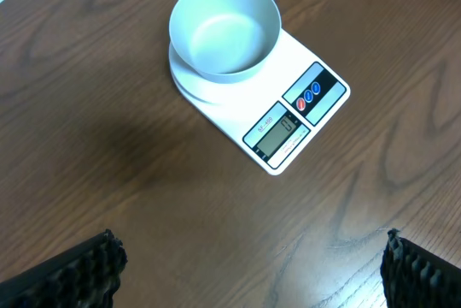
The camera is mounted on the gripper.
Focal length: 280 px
Question: To get the tool pointing straight at the white bowl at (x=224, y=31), which way do I go and by how much? Round it. Say it as you would aloud.
Answer: Left by four centimetres, up by six centimetres.

Question: How far forward, along the gripper's axis, is the white scale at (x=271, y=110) from the tips of the jaws? Round it. Say it as you would aloud.
Answer: Twenty-six centimetres.

Question: What's the camera's distance to the white bowl? Round it. Say it as you would aloud.
Answer: Thirty-four centimetres.

Question: Need the left-right offset of the white scale wrt the fingertips. Round it. Say it as you would aloud.
Answer: Right by two centimetres.

